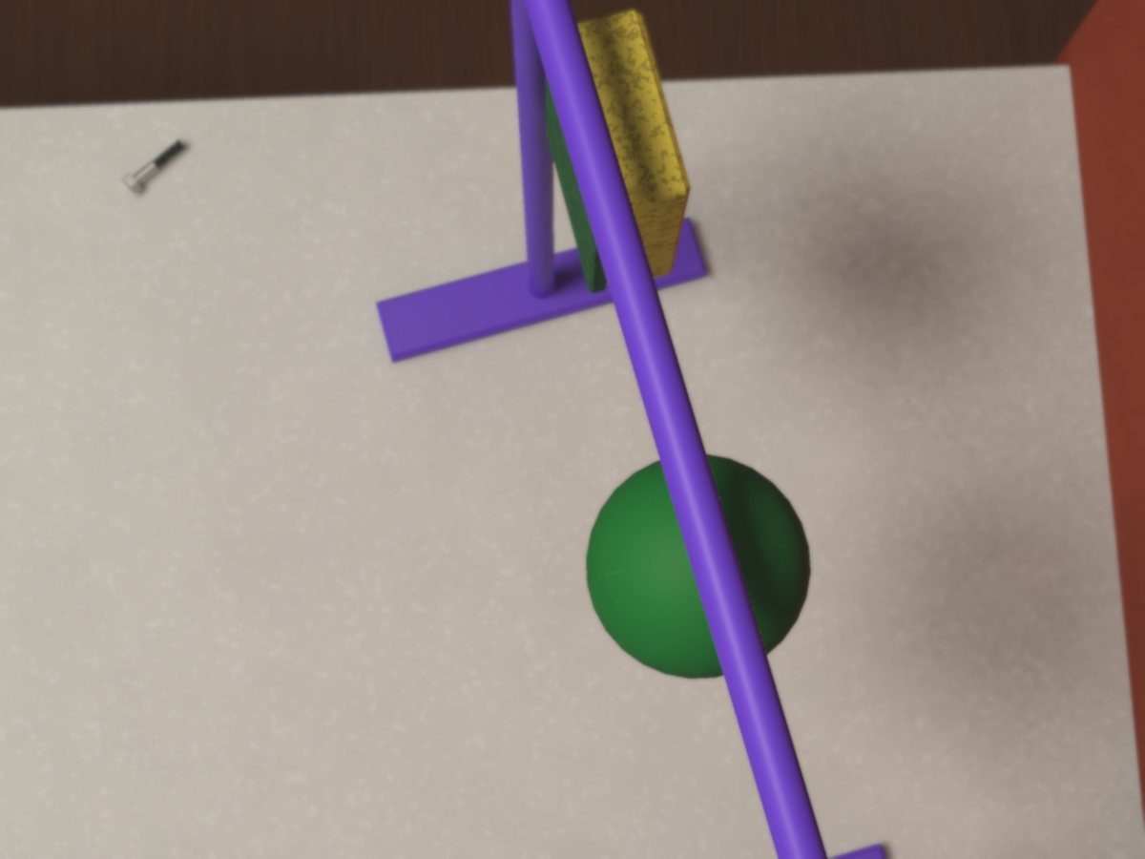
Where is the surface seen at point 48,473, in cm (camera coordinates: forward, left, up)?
(90.2, 25.4, -2.1)

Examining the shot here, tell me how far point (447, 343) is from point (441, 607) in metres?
0.128

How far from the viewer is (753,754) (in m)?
0.486

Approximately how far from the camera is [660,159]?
55.2 centimetres

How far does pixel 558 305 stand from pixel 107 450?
23.0cm

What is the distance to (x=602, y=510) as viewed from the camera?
0.548 m

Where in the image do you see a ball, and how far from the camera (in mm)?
(661,576), 522 mm

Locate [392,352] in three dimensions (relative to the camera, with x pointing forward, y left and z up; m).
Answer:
(0.902, 0.087, 0.037)

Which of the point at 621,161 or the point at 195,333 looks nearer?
the point at 621,161

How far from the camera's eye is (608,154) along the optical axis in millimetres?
513

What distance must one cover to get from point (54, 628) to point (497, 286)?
26.8 centimetres

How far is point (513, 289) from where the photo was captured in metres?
0.908

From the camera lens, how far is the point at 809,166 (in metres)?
0.932

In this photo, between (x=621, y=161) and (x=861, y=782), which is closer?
(x=621, y=161)

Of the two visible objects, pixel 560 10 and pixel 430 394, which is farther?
pixel 430 394

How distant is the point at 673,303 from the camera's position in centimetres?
91.9

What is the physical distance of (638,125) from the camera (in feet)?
1.818

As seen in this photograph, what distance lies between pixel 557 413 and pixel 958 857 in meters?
0.283
